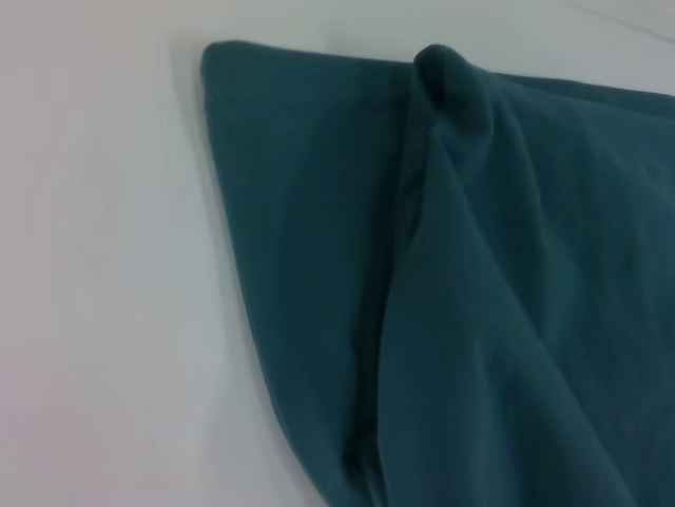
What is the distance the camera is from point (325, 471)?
0.661ft

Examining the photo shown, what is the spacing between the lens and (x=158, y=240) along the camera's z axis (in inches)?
8.26

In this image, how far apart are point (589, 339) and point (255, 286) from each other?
0.446 feet

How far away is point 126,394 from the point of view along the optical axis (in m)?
0.189

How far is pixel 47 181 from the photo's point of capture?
20.3 cm

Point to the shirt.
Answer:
[476, 296]

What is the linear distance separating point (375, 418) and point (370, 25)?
172mm

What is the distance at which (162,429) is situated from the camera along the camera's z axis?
0.189 metres

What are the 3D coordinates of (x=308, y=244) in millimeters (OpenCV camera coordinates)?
(-8, -5, 229)

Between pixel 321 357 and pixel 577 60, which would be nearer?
pixel 321 357

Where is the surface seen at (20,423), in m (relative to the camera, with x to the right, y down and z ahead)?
(-0.084, 0.045, 0.175)

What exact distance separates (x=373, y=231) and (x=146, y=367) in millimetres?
96

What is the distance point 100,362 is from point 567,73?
26.6 cm

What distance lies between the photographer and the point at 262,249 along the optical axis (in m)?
0.221

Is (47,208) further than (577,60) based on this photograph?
No

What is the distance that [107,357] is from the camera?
0.625 ft

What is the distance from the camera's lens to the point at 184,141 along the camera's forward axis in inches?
8.93

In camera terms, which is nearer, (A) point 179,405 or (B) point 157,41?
(A) point 179,405
